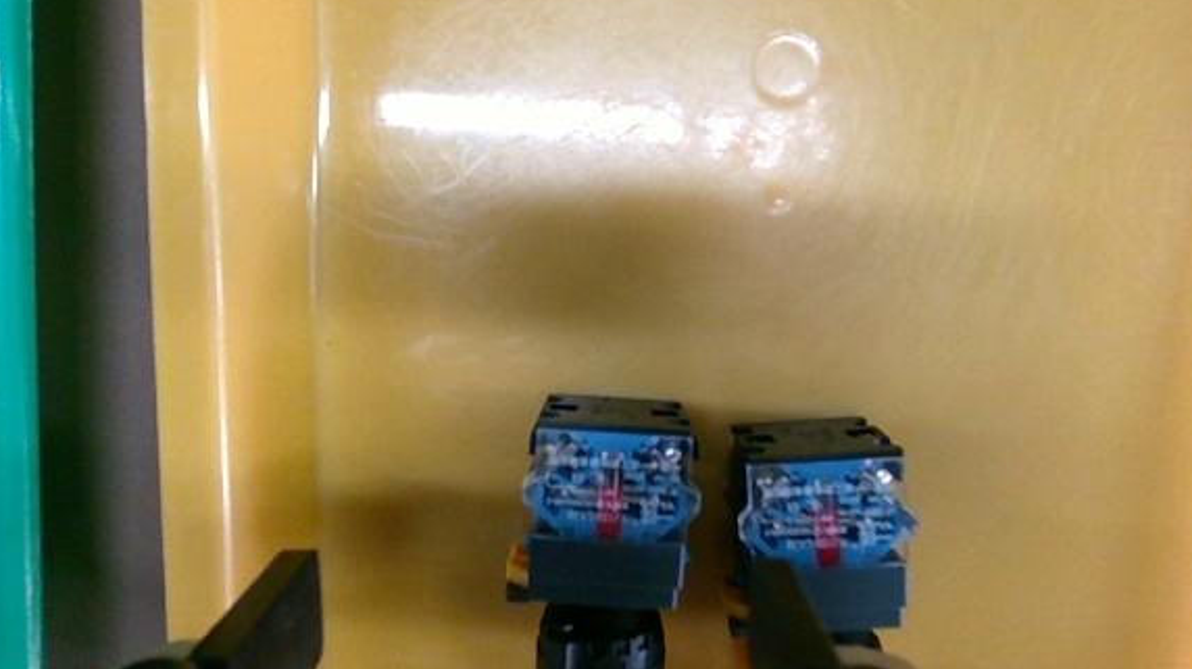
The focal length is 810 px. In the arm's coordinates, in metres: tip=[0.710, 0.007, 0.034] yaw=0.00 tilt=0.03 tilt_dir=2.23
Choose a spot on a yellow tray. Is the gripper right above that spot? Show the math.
Yellow tray: at (655, 163)
Going straight down, the gripper lands at: (544, 567)
Error right in the picture ≈ 0.025 m
Error up in the picture ≈ 0.086 m
Picture right, in the arm's axes = (cos(yaw), sin(yaw)) = (cos(0.00), sin(0.00)) = (1.000, 0.000)
Picture up, in the arm's axes = (-sin(yaw), cos(yaw)) = (0.000, 1.000)
Move = error right · picture right + error up · picture up = 0.025 · (1.000, 0.000) + 0.086 · (0.000, 1.000) = (0.025, 0.086) m
Goal = tip + move = (0.710, 0.007) + (0.025, 0.086) = (0.735, 0.093) m
Distance to move = √(0.025² + 0.086²) = 0.090 m
Lined up (within 0.02 m)? 0.090 ≥ 0.02, so no
